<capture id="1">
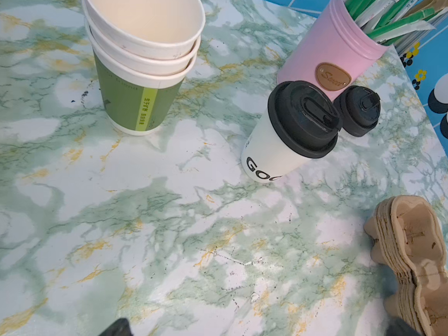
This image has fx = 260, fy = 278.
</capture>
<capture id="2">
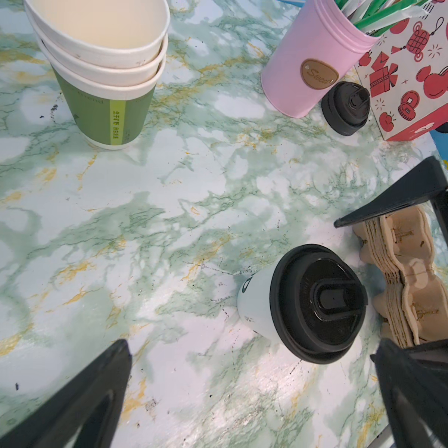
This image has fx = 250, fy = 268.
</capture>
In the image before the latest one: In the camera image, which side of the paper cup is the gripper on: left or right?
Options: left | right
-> right
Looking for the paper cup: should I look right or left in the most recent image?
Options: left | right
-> left
